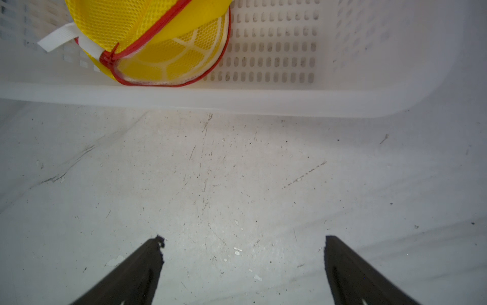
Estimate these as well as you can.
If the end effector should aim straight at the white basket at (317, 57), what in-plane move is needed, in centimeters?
8.4cm right and 8.8cm up.

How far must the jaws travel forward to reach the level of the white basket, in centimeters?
15.0cm.

